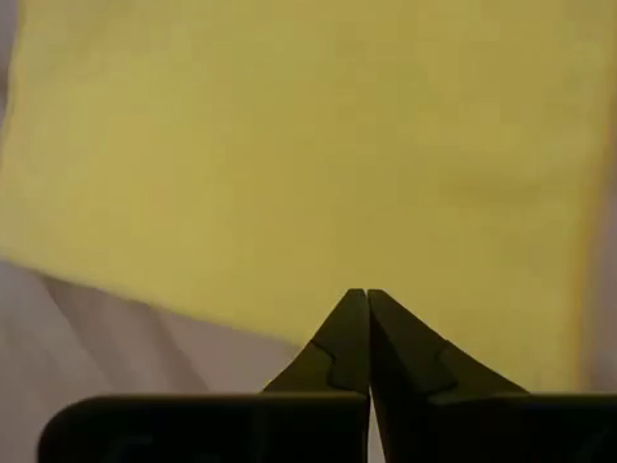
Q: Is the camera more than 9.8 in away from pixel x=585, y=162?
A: No
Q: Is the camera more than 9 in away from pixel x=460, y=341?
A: No
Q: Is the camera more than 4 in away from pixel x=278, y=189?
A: Yes
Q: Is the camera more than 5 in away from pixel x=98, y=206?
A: Yes
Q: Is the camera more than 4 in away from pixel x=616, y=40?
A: Yes
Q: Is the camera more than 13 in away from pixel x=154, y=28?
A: No
